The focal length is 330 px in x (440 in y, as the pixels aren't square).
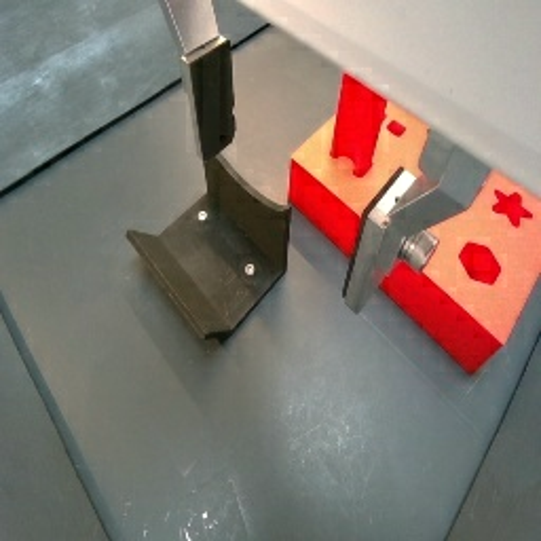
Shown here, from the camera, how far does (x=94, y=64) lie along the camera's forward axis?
43.0 centimetres

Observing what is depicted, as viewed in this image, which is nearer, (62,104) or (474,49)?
(474,49)

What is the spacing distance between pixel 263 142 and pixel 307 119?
0.071m

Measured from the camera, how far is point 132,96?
17.80 inches

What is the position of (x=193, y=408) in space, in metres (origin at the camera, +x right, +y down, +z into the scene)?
(-0.061, 0.090, 0.285)

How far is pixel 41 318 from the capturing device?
0.321 m

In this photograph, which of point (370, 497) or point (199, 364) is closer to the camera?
point (370, 497)

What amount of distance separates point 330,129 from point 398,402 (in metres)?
0.223

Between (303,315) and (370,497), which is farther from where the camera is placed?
(303,315)

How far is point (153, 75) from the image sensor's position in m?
0.465

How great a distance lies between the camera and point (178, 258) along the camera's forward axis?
34.4 centimetres

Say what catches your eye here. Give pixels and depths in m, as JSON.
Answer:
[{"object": "dark fixture", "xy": [214, 256], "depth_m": 0.345}]

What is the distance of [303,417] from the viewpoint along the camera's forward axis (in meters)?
0.282

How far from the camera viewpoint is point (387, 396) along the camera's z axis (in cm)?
29.0

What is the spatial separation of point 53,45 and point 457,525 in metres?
0.564

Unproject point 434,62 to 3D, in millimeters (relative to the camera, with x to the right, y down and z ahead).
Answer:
(34, -31, 65)

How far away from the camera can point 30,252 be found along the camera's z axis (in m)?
0.355

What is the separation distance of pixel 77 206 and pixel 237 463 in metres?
0.290
